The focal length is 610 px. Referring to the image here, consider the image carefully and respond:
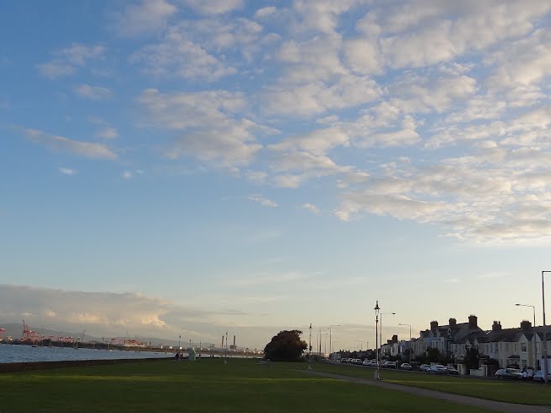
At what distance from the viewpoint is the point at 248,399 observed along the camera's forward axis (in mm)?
19206

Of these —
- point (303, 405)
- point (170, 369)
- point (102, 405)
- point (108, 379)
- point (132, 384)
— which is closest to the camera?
point (102, 405)

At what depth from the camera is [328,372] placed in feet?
228

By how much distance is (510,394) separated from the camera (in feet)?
105

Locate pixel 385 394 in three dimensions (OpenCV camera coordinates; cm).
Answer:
(471, 817, 2602)

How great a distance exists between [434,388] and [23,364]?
36.3m

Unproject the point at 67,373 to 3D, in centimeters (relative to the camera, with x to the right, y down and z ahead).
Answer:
(-1389, 1118, 3909)

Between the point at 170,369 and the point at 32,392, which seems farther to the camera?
the point at 170,369

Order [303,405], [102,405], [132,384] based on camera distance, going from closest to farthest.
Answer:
[102,405] → [303,405] → [132,384]

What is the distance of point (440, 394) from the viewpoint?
94.1 feet

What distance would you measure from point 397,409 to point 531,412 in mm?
5375

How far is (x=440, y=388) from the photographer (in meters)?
35.9

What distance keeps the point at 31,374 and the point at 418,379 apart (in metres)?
32.3

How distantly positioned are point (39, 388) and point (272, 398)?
28.4 feet

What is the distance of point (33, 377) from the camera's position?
30996 mm

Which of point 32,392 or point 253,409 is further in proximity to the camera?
point 32,392

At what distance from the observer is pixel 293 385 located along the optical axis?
30740 millimetres

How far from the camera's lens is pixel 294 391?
25.5 meters

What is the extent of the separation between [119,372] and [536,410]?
31466 mm

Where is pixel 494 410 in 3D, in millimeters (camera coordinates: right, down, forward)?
(7460, 7005, 20828)

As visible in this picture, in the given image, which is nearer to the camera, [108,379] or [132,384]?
[132,384]

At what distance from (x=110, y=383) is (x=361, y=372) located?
4988 cm

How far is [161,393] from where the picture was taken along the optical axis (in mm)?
19970
